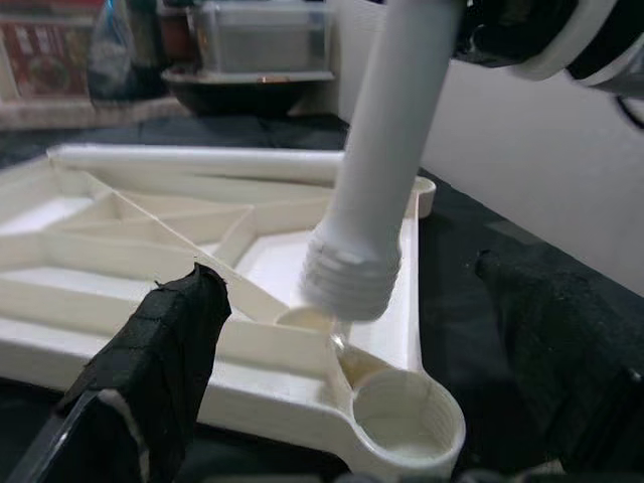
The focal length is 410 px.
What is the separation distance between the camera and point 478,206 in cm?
53.6

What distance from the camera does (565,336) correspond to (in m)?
0.072

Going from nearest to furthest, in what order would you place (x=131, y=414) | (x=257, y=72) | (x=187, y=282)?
(x=131, y=414) < (x=187, y=282) < (x=257, y=72)

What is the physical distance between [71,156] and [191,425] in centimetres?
54.1

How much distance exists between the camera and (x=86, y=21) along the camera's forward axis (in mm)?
1012

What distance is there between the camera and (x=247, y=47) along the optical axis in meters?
0.868

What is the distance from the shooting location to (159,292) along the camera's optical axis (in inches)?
3.25

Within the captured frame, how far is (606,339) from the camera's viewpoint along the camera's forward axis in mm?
65

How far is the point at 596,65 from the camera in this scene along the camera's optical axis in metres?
0.197

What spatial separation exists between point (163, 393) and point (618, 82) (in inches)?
9.41

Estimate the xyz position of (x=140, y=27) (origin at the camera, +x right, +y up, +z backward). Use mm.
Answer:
(-490, 568, -1083)

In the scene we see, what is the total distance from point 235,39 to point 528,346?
3.014 ft

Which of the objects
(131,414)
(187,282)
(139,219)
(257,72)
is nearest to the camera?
(131,414)

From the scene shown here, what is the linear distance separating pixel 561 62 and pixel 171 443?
213 millimetres

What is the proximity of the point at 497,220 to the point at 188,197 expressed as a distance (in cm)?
37.4

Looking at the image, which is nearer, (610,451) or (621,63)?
(610,451)

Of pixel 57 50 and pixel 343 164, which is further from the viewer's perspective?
pixel 57 50

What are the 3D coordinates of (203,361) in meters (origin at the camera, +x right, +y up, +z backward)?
(-0.026, -0.026, -0.088)

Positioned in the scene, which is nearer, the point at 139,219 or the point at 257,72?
the point at 139,219

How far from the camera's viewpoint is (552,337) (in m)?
0.076

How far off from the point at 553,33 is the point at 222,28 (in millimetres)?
804

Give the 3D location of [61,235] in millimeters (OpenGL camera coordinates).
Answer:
(-235, 5, -365)

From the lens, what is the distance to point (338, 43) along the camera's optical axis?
0.923m
